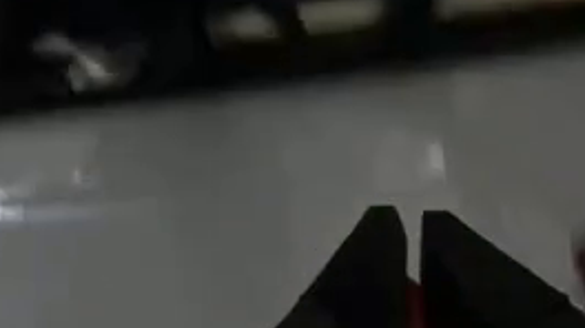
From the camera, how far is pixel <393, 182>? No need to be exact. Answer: 379mm
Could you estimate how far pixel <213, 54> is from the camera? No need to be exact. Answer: 523mm
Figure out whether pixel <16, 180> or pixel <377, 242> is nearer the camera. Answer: pixel <377, 242>
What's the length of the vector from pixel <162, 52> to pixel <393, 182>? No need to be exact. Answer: 220mm
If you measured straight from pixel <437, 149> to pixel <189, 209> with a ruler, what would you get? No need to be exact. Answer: 140mm
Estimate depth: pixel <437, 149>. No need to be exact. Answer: 400mm
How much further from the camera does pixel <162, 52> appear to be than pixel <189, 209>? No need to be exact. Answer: 126mm
